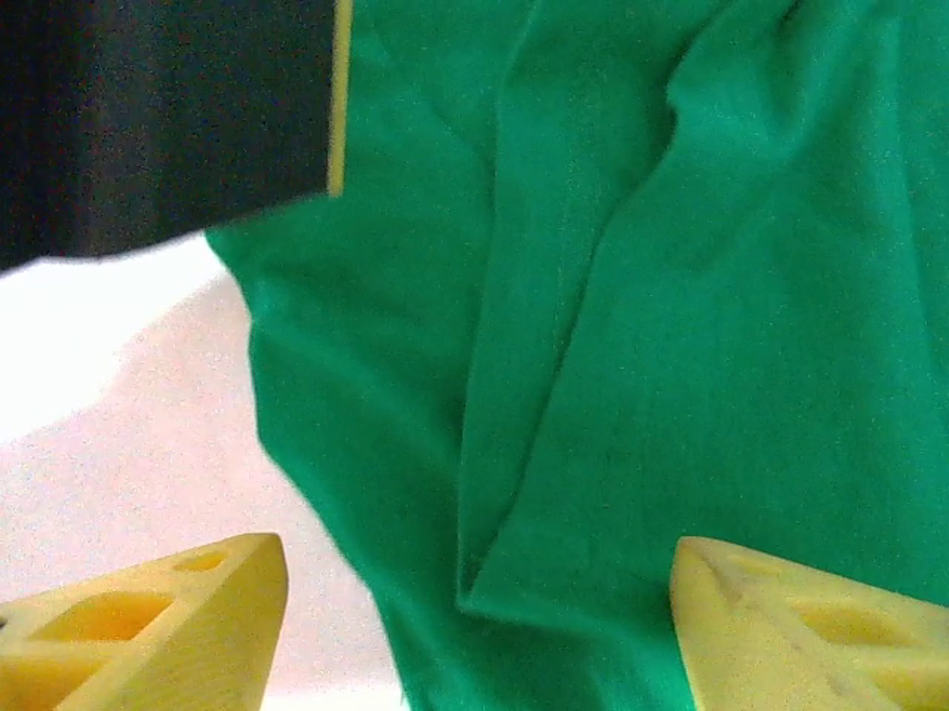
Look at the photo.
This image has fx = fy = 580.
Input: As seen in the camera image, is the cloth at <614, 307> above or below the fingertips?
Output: Above.
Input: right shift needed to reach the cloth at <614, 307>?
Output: Yes.
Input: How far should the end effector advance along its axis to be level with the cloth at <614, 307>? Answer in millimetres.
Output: 47 millimetres.
